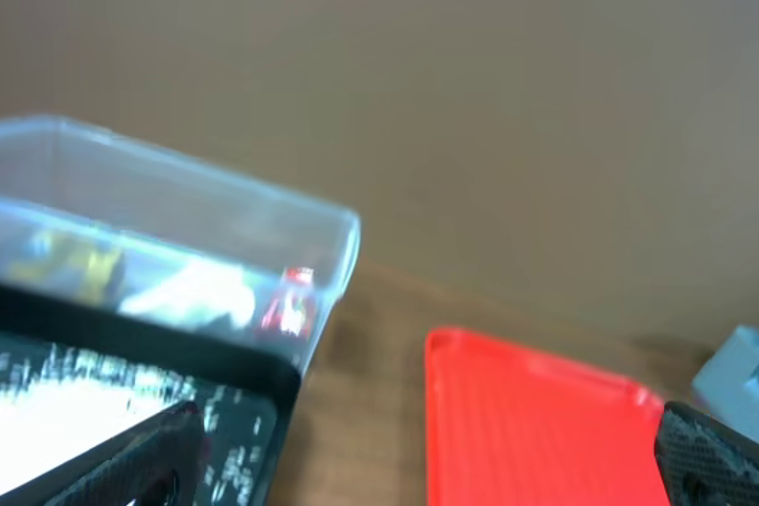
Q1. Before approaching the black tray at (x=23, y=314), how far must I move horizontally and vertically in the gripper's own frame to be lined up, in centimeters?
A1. 27.7 to the left, 9.7 down

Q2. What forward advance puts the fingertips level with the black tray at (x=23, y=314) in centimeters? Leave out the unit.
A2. 19.1

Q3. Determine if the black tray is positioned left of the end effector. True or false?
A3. True.

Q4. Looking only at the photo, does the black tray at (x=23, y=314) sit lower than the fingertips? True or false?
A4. False.

